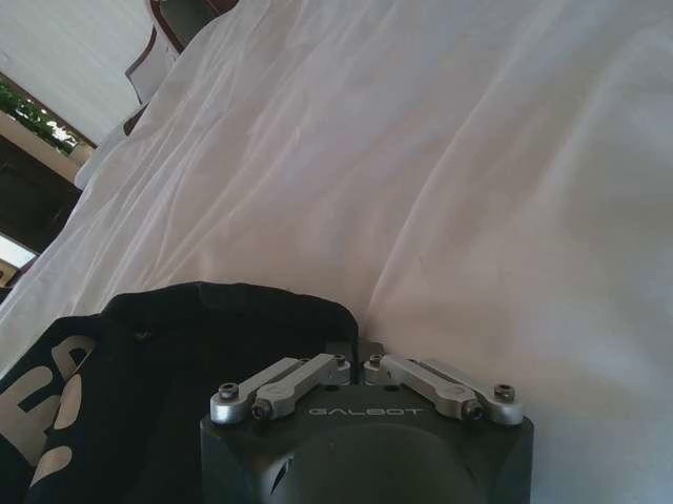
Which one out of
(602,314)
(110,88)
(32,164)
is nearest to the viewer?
(602,314)

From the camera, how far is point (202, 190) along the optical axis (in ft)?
1.352

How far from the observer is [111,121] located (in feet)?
12.448

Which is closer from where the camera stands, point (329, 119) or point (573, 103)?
point (573, 103)

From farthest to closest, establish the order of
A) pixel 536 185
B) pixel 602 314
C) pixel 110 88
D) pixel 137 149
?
pixel 110 88 → pixel 137 149 → pixel 536 185 → pixel 602 314

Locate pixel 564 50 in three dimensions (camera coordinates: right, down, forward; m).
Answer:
(0.122, -0.108, 0.214)

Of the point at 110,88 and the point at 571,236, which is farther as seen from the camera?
the point at 110,88

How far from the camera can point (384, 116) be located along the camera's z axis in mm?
289

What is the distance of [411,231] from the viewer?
0.700 ft

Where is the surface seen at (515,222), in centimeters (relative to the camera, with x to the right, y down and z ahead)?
(7.8, -1.4, 17.5)

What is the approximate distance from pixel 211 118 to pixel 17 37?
12.838ft

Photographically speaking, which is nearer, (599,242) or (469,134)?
(599,242)

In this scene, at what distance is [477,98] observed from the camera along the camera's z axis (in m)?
0.240

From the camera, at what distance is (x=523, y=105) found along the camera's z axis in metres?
0.211

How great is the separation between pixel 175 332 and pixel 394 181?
172 mm

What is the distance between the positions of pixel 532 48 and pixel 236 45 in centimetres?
63.7

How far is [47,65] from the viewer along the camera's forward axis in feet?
11.244

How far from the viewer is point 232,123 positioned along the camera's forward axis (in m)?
0.478

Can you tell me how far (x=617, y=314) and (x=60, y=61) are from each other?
14.276 ft

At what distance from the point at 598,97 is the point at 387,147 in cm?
11.9

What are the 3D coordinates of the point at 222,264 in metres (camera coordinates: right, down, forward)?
(-0.082, 0.007, 0.307)

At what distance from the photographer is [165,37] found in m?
2.489

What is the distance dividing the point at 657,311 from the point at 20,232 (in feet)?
16.332
